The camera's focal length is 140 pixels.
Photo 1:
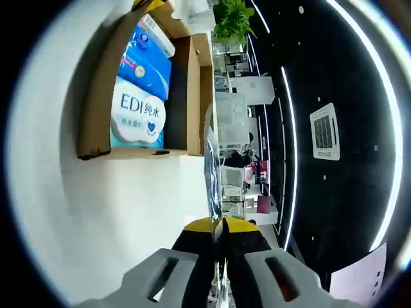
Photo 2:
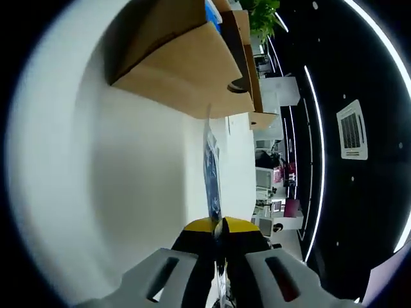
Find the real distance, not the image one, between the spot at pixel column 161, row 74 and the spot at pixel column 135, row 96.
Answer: Around 4.3 centimeters.
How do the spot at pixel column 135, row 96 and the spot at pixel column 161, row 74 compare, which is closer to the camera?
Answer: The spot at pixel column 161, row 74.
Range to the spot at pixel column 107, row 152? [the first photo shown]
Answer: Around 8.6 centimeters.
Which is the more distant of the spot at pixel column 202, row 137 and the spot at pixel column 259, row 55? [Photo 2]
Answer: The spot at pixel column 259, row 55.
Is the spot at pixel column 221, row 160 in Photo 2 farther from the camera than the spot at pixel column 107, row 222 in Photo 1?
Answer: Yes.
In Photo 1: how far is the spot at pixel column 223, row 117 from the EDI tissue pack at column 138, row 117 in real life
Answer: Around 106.2 centimeters.
